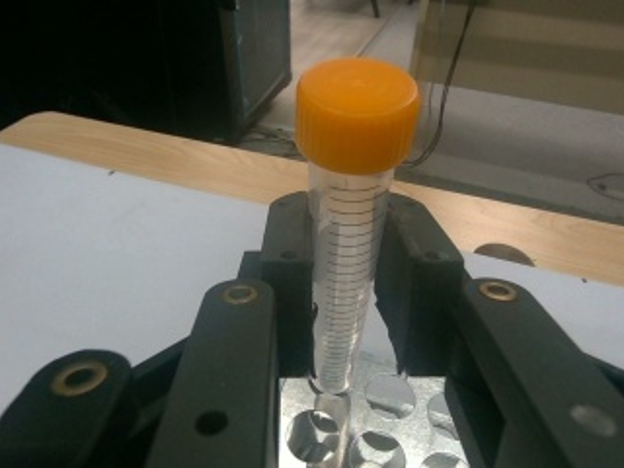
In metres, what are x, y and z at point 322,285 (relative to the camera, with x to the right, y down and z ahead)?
(0.002, 0.011, 0.092)

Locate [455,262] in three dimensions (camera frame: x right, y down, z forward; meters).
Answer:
(0.026, 0.005, 0.075)

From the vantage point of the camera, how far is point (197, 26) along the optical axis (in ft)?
4.12

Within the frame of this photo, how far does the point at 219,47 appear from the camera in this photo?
4.287 ft

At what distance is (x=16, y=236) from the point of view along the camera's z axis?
325 millimetres

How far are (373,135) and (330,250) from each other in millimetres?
29

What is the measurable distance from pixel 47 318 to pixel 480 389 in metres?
0.28

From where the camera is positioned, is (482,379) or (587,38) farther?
(587,38)

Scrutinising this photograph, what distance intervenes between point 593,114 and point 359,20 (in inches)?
66.41

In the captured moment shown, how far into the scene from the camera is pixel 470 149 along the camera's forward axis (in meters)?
1.76

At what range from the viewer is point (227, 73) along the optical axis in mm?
1349

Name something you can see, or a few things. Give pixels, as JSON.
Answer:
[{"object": "clear graduated tube", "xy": [350, 254]}]

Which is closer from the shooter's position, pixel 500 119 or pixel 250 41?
pixel 250 41

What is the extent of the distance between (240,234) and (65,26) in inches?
44.74

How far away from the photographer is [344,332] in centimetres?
10.4

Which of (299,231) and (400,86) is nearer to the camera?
(400,86)

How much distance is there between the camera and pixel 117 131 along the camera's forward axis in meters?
0.48

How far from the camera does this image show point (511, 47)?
1.23 metres
